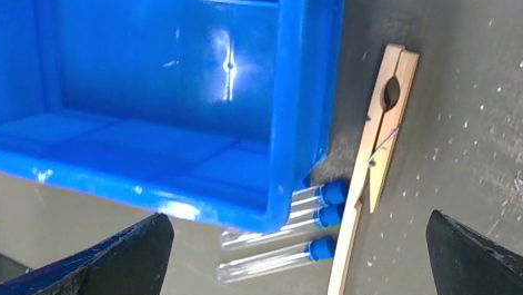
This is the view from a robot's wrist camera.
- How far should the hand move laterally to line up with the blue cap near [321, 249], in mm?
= right 11
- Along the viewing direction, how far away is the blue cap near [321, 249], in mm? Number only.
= 265
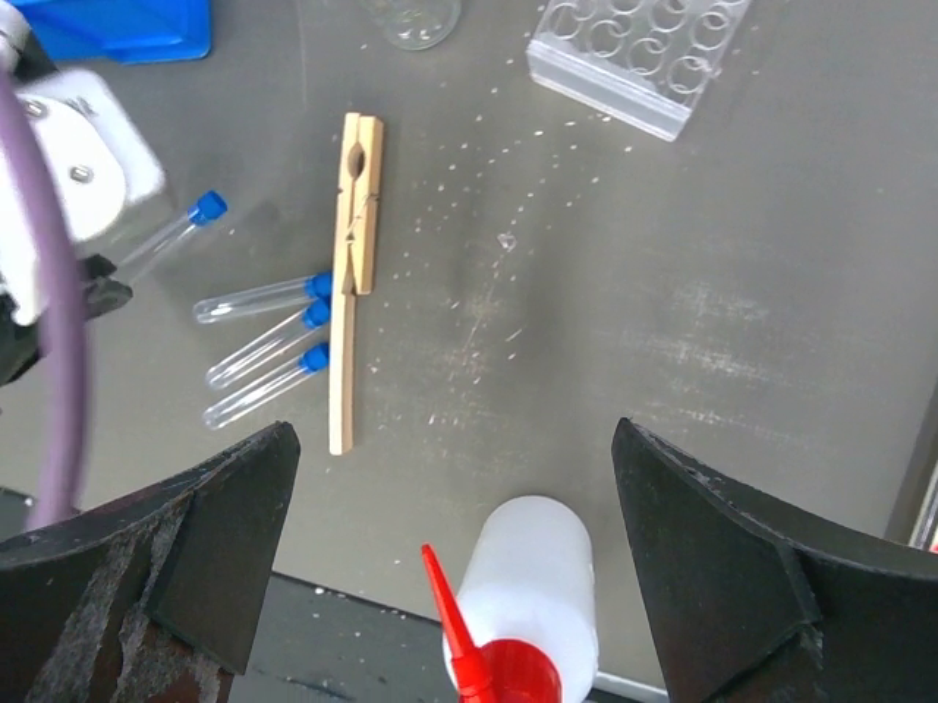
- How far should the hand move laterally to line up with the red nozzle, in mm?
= right 4
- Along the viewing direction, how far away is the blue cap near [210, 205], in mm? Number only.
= 292
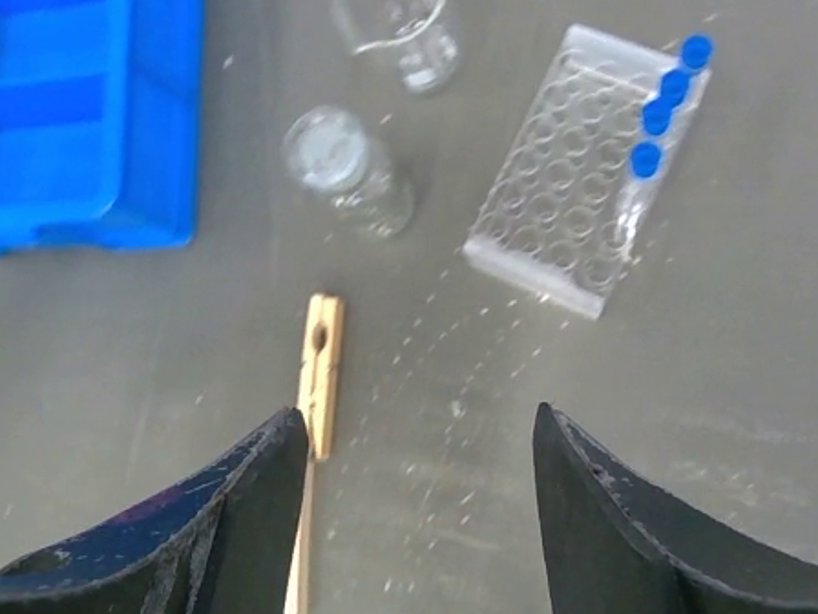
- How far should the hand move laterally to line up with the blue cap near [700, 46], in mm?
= right 117
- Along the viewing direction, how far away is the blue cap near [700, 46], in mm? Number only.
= 304
